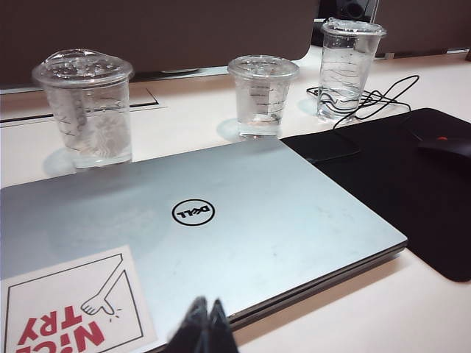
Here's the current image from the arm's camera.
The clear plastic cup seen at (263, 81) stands 0.108 m high.
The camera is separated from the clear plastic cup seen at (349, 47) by 0.492 m.
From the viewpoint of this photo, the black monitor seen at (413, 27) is 0.958 m away.
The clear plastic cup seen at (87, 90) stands 0.127 m high.
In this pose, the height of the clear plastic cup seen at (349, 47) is 0.147 m.
